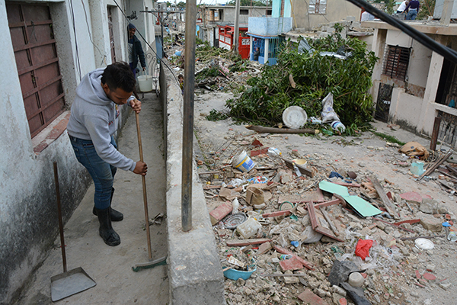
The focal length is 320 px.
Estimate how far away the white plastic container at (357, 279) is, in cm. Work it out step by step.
Opposite edges: (348, 279), (364, 279)
True size ≈ 16.6 cm
Size in pixels = 364 − 348 = 16 px
Distance from the camera = focal length × true size ÷ size in pixels = 320 × 16.6 ÷ 16 = 332.0 cm
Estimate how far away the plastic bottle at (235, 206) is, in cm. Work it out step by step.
Opposite edges: (235, 197), (235, 213)
True size ≈ 23.3 cm
Size in pixels = 213 − 197 = 16 px
Distance from the camera = focal length × true size ÷ size in pixels = 320 × 23.3 ÷ 16 = 466.0 cm
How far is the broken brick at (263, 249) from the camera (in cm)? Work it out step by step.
Opposite edges: (256, 253), (270, 243)
True size ≈ 20.9 cm
Size in pixels = √((270 − 256)² + (253 − 243)²) = 17 px
Distance from the camera = focal length × true size ÷ size in pixels = 320 × 20.9 ÷ 17 = 393.4 cm
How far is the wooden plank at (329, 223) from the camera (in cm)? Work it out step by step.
Opposite edges: (321, 207), (338, 235)
True size ≈ 43.1 cm
Size in pixels = √((338 − 321)² + (235 − 207)²) = 33 px
Distance from the camera = focal length × true size ÷ size in pixels = 320 × 43.1 ÷ 33 = 417.9 cm
